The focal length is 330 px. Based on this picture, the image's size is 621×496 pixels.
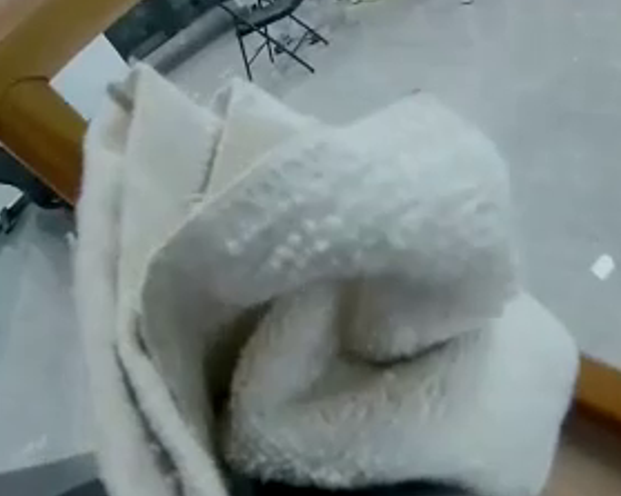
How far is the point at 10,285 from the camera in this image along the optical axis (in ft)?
5.554

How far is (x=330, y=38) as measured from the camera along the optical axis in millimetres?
2270

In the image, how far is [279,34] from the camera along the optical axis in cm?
240.9

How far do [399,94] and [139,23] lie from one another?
4.100 meters

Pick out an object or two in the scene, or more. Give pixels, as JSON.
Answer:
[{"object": "white terry cloth", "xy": [348, 272]}]

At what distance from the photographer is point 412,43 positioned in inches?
69.99

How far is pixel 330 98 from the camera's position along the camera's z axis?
167.1 centimetres

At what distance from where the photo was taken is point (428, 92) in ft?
4.628

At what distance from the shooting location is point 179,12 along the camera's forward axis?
12.908ft

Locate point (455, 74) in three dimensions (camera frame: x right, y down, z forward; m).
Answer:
(0.665, -0.765, 1.436)

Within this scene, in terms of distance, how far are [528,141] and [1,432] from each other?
1.906 m

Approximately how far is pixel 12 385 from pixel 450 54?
2.323 metres

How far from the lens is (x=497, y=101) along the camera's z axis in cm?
122.5

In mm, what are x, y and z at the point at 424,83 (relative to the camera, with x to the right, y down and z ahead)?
(527, -731, 1468)

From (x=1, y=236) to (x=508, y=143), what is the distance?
10.154ft
